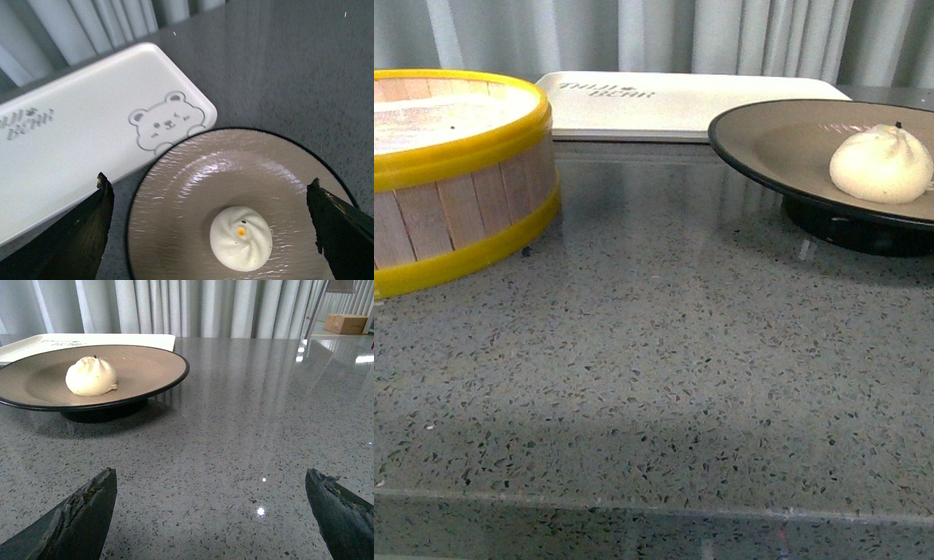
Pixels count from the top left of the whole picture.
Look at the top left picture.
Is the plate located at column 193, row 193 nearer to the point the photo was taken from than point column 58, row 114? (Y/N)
Y

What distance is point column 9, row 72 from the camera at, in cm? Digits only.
45.7

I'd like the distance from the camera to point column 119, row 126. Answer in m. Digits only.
0.373

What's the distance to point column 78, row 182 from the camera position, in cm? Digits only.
31.8

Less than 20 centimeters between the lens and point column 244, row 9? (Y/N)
N

